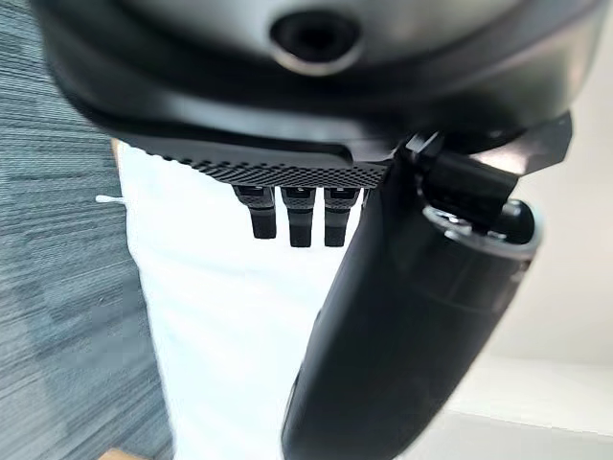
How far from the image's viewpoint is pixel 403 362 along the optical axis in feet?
0.241

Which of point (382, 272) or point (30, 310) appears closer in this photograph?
point (382, 272)

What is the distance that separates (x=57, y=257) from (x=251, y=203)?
0.854m

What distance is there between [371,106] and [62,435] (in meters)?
1.107

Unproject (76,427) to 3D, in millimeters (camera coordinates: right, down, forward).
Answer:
(-655, 501, 769)

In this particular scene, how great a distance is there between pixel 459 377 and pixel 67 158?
96.3 centimetres

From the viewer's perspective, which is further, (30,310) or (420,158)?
(30,310)

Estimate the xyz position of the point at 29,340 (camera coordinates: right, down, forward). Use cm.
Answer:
(-69.5, 23.7, 68.4)

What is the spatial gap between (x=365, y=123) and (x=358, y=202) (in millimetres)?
163

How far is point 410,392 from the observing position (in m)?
0.076

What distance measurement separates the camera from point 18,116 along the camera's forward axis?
0.642 m

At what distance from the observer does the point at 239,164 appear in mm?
72

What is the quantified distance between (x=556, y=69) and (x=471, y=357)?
0.059m

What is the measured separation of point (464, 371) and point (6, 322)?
37.75 inches

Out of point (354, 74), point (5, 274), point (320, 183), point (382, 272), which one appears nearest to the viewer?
point (354, 74)

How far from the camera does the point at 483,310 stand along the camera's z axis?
0.062 m

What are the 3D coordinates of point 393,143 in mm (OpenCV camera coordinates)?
(15, -20, 58)

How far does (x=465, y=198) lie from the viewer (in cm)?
6.1

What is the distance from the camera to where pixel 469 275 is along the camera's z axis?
0.199 ft

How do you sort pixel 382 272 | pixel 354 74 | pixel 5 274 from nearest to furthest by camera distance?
pixel 354 74
pixel 382 272
pixel 5 274

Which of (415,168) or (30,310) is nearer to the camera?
(415,168)

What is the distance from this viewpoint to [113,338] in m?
0.839

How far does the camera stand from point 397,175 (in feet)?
0.214
